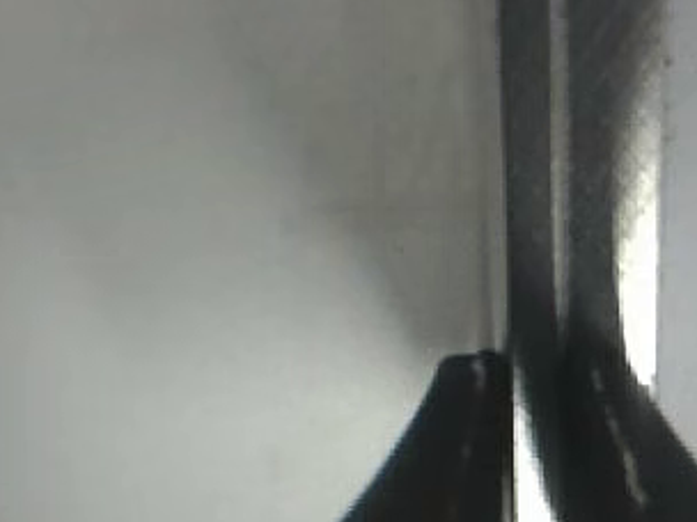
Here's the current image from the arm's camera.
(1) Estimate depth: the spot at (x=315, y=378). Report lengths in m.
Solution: Estimated at 0.129 m.
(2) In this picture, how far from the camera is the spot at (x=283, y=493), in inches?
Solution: Roughly 5.4 in.
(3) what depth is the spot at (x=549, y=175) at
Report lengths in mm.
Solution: It's 105 mm away.
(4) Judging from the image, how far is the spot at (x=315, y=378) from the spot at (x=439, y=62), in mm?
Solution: I'd say 42 mm.
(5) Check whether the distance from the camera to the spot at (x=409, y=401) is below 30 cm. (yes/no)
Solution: Yes.
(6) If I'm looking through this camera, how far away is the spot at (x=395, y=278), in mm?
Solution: Around 123 mm.
